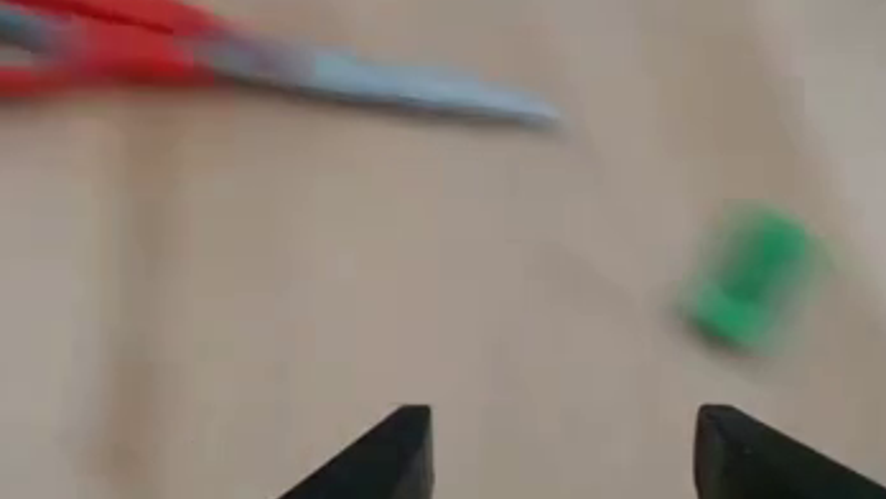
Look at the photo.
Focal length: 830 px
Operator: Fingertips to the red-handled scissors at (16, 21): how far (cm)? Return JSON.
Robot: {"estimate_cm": 19.4}
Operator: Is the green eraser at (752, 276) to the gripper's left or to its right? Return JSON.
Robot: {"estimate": "right"}
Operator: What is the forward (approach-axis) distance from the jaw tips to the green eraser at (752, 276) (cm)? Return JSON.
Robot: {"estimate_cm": 10.4}
